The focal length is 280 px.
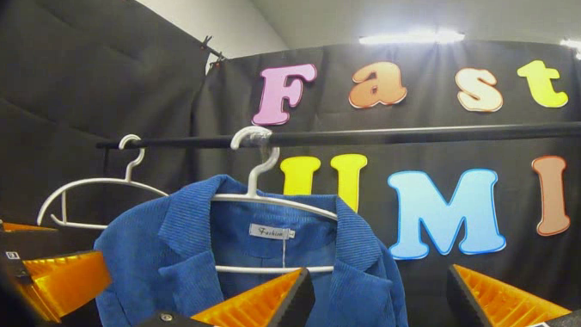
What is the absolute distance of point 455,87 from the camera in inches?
33.10

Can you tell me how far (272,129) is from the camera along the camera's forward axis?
3.602ft

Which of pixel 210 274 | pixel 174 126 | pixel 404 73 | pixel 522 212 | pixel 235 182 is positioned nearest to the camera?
pixel 210 274

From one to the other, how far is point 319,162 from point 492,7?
2189 millimetres

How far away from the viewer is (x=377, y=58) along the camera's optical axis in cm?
103.9

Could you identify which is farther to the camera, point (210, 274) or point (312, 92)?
point (312, 92)

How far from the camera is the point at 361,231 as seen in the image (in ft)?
1.054

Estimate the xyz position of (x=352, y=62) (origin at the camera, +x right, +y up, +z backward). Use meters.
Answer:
(0.245, 0.488, -1.080)

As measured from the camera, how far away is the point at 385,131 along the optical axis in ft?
0.866

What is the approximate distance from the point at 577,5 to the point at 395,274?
2766 millimetres

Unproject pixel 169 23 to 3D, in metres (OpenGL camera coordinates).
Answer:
(-0.691, 0.754, -1.152)

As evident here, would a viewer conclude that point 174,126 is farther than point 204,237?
Yes

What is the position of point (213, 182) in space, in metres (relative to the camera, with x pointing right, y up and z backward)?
(-0.086, -0.024, -0.297)

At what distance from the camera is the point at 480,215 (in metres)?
0.633

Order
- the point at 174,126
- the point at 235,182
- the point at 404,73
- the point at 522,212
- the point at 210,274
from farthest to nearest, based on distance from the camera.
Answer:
the point at 174,126, the point at 404,73, the point at 522,212, the point at 235,182, the point at 210,274

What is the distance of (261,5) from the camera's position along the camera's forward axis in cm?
219.7

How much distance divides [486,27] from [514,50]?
153.8 cm

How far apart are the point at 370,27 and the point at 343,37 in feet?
1.069

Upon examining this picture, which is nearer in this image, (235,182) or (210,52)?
(235,182)

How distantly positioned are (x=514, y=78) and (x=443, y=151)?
0.489 meters

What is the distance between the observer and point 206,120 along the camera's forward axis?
1212mm

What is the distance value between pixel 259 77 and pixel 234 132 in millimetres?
324

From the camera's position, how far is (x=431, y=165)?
0.765 meters
